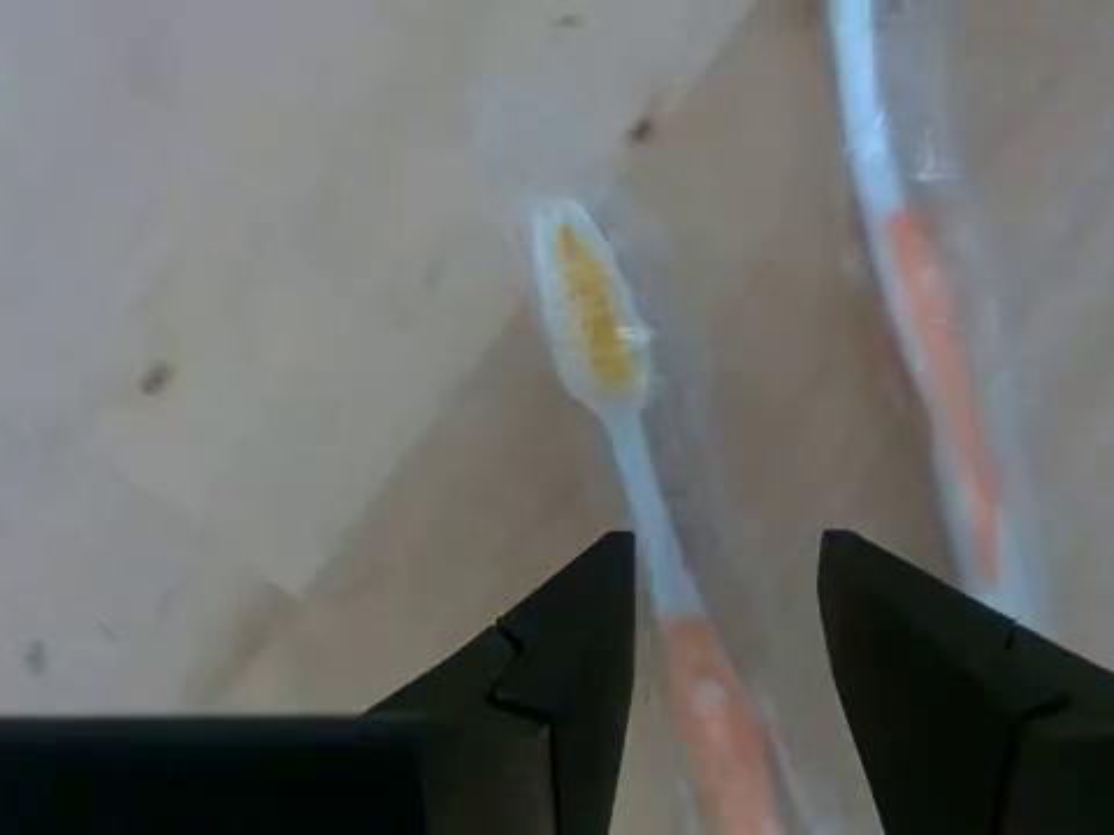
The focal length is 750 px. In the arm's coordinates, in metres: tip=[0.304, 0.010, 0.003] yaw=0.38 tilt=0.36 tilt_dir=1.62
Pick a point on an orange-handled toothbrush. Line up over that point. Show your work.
Orange-handled toothbrush: at (613, 418)
Where the gripper would land: (709, 541)
Offset right in the image ≈ -0.015 m
Offset up in the image ≈ 0.020 m
Image right, in the arm's axes = (cos(yaw), sin(yaw)) = (cos(0.38), sin(0.38)) = (0.929, 0.371)
Image up, in the arm's axes = (-sin(yaw), cos(yaw)) = (-0.371, 0.929)
Move = offset right × image right + offset up × image up = -0.015 × (0.929, 0.371) + 0.020 × (-0.371, 0.929) = (-0.021, 0.013) m
Target = tip + move = (0.304, 0.010) + (-0.021, 0.013) = (0.283, 0.023) m
Length of the move = √((-0.021)² + 0.013²) = 0.025 m
Lined up before the move (within 0.02 m)? 0.025 ≥ 0.02, so no
